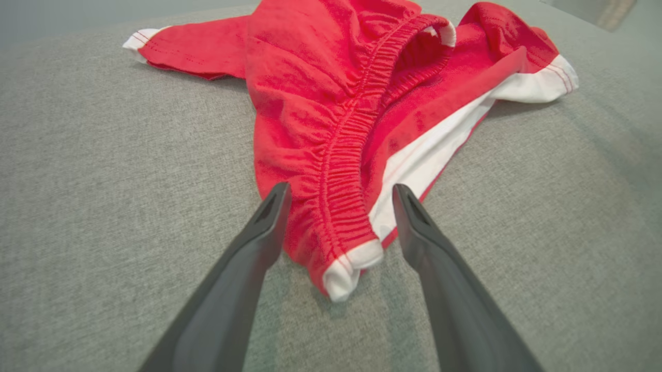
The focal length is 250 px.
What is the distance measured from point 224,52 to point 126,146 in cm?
10.1

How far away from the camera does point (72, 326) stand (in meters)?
0.10

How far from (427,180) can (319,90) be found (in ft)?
0.26

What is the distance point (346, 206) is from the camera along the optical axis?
110mm

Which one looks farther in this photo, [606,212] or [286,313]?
[606,212]

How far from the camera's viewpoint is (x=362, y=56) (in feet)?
0.50

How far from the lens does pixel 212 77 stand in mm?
186

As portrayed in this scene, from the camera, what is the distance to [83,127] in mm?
154

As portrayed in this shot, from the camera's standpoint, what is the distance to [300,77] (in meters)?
0.15

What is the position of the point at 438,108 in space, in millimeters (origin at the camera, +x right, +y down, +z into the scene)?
(65, -41, 151)

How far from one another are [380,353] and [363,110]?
0.12 meters

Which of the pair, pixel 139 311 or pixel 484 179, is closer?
pixel 139 311

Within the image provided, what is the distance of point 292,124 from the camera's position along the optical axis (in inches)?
5.32

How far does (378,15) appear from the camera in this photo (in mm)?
173

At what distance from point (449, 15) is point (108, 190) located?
15.55 inches

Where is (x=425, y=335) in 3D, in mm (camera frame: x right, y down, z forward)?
(41, 68, 108)

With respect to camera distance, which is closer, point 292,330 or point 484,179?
point 292,330

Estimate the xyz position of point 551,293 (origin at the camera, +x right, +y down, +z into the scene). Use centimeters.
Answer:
(11.1, 5.8, 12.2)

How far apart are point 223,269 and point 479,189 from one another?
0.14 m

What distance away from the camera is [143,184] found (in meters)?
0.13

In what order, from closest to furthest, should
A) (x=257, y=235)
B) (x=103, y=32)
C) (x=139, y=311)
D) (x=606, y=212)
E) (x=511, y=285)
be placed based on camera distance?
1. (x=257, y=235)
2. (x=139, y=311)
3. (x=511, y=285)
4. (x=606, y=212)
5. (x=103, y=32)

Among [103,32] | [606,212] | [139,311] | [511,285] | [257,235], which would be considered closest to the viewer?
[257,235]

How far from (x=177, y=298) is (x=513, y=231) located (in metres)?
0.17
